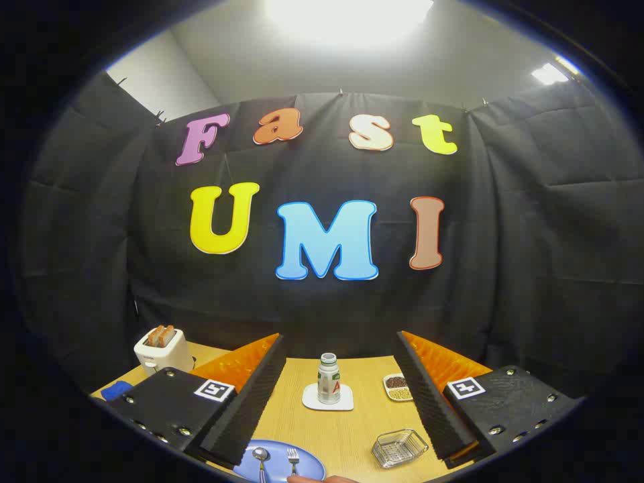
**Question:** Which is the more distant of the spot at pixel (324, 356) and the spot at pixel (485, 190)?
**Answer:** The spot at pixel (485, 190)

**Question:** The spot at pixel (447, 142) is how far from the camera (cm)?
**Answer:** Approximately 76.4 cm

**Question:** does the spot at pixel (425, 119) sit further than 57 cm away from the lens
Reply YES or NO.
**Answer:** YES

